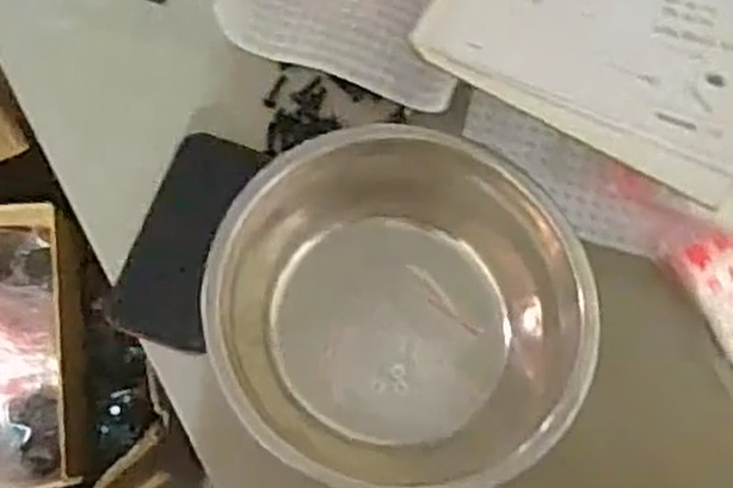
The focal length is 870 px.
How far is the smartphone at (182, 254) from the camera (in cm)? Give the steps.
Opposite edges: (218, 137), (148, 342)
Physical size parallel to the image plane: about 16.0 cm
Apparent size = sqrt((218 - 148)^2 + (342 - 137)^2) = 217 px
Distance = focal length * physical size / apparent size = 870 * 16.0 / 217 = 64.1 cm
